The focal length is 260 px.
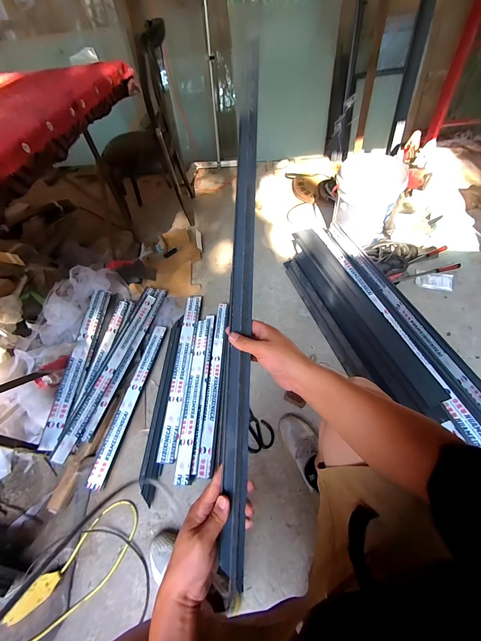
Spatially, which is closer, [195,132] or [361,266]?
[361,266]

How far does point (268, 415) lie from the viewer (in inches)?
39.37

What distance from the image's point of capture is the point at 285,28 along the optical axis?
1.802 m

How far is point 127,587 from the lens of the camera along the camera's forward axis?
0.768 meters

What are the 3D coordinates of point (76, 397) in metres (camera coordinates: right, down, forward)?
(-0.650, 0.307, 1.037)

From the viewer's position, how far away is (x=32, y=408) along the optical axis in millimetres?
1029

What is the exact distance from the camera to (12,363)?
3.725 ft

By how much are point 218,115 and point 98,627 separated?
290.1 centimetres

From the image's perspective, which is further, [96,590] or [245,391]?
[96,590]

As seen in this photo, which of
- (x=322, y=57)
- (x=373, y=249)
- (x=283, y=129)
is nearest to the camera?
(x=373, y=249)

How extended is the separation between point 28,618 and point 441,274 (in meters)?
2.018

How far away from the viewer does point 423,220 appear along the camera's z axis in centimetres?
148.5

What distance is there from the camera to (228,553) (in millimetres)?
402

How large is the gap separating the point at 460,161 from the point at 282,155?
1.334 metres

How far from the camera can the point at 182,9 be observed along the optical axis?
1.648m

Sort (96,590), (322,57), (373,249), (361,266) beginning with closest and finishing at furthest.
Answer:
(96,590), (361,266), (373,249), (322,57)

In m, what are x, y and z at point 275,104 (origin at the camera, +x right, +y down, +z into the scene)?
(0.279, -1.723, 2.084)

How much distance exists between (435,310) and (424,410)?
21.84 inches

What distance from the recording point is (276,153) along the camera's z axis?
2275mm

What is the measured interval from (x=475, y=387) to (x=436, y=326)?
304 mm

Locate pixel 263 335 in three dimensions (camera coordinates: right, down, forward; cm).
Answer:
(4.1, 2.6, 45.7)

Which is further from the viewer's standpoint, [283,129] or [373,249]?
[283,129]

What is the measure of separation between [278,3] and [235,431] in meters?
2.627
